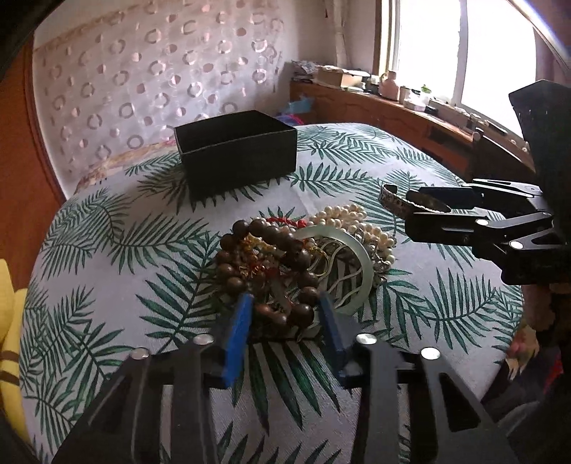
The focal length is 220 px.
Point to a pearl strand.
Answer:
(357,221)

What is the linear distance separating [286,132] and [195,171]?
0.10m

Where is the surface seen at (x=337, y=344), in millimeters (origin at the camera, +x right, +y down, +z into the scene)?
(20, 39, 76)

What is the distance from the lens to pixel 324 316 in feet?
0.32

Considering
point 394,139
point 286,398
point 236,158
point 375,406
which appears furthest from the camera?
point 394,139

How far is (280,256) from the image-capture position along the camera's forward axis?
5.83 inches

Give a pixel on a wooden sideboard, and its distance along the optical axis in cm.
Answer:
[393, 114], 111.9 cm

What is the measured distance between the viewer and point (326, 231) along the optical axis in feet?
0.52

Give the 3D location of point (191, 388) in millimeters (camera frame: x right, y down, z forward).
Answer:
(-27, 42, 49)

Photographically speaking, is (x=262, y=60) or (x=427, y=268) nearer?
(x=427, y=268)

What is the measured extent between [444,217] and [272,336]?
12.5 cm

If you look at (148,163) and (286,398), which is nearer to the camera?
(286,398)

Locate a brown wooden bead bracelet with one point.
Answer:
[271,250]

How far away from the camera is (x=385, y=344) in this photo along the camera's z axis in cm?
6.9

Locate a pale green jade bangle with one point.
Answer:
(353, 253)

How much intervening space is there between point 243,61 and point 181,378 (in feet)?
7.33

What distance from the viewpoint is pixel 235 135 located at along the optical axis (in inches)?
11.70

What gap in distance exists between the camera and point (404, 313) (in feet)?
0.45

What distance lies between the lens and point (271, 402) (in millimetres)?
99

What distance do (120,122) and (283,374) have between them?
215.6cm

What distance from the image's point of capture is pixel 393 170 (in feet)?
0.92
